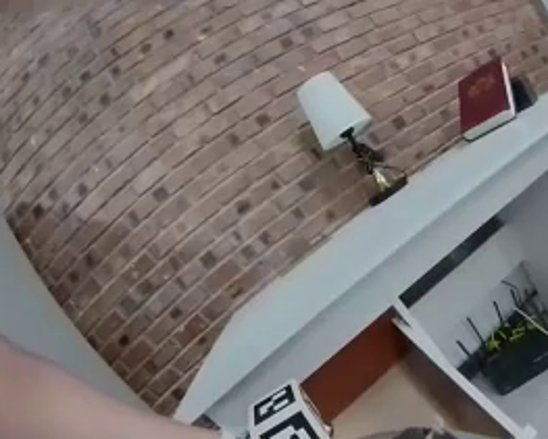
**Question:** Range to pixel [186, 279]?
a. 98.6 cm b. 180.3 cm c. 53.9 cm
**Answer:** a.

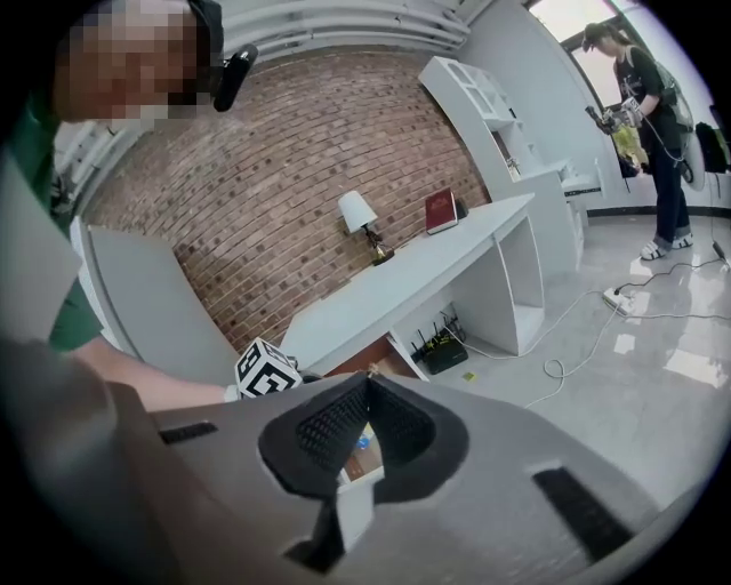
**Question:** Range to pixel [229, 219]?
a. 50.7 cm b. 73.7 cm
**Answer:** b.

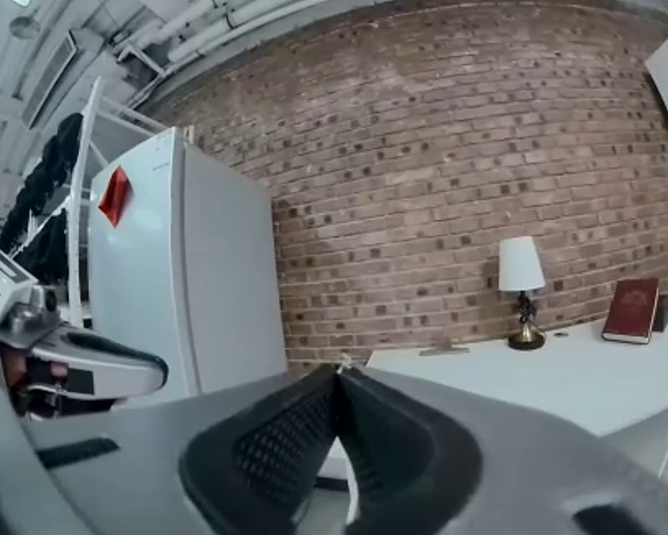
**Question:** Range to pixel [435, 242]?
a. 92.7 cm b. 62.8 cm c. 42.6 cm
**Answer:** a.

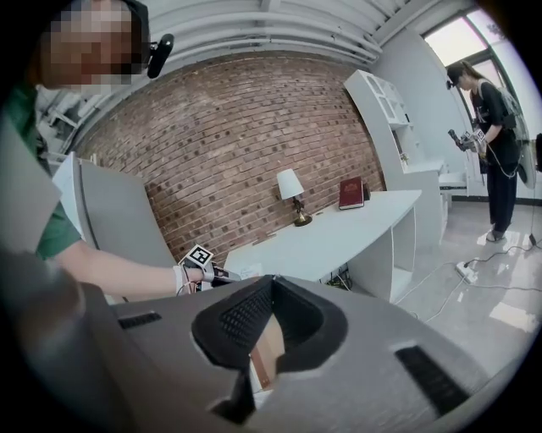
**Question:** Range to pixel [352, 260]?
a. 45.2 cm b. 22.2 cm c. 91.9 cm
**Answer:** c.

